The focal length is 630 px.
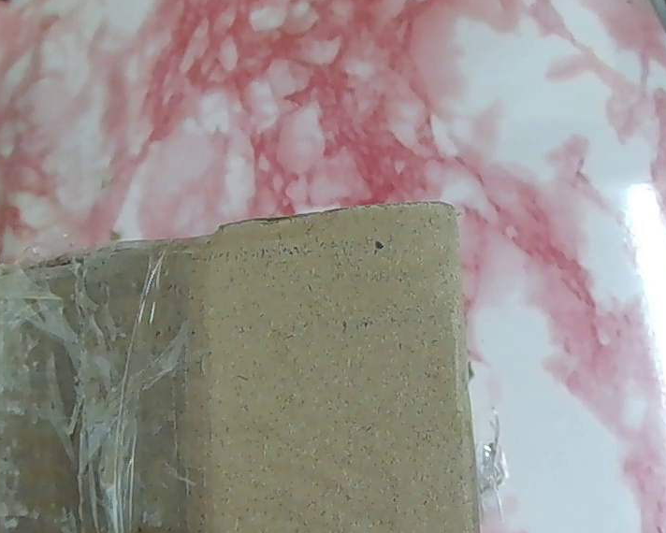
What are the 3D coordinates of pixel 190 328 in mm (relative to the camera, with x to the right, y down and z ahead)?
(-24, 10, 104)

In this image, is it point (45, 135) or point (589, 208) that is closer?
point (589, 208)

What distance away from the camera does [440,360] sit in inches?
3.62

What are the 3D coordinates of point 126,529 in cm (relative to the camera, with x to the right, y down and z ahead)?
(-3.5, 4.5, 9.6)

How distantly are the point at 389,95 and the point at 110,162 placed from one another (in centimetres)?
14.7

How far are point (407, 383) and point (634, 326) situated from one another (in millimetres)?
185

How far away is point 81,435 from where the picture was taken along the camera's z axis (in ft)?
0.340

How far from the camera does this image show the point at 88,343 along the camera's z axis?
10.8 cm

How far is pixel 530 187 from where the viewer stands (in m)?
0.264

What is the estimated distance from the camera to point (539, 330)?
9.71 inches

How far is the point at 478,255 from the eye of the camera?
0.261m

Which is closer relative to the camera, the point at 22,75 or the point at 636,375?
the point at 636,375

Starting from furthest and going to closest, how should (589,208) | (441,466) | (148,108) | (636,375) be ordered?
(148,108) > (589,208) > (636,375) > (441,466)

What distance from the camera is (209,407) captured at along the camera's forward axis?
9.9cm

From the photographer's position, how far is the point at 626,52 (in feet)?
0.900

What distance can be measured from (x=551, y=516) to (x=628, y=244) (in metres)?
0.118

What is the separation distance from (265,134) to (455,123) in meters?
0.090

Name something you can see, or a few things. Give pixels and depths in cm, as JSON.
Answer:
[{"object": "flat brown cardboard box", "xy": [326, 441], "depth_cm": 9.3}]
